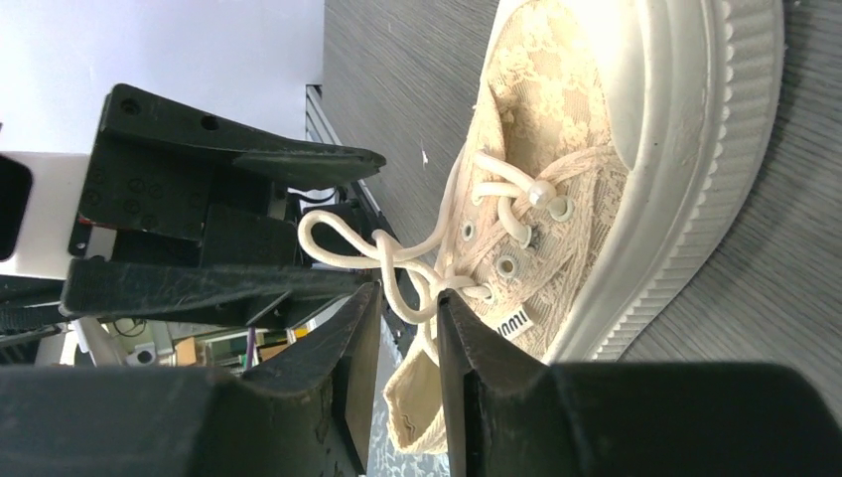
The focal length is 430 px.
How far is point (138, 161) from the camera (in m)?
0.181
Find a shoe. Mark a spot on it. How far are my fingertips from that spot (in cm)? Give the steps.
Where the fingertips would meet: at (406, 296), depth ≈ 14.9 cm
Shoe: at (609, 159), depth ≈ 12.3 cm
Forward = object depth - fingertip depth = 12.3 - 14.9 = -2.6 cm
Right of the fingertips ≈ 5.9 cm
Down from the fingertips ≈ -4.2 cm
Distance = √(forward² + right² + down²) = √((-2.6)² + 5.9² + (-4.2)²) = 7.7 cm
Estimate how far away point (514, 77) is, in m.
0.161
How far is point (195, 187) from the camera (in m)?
0.190
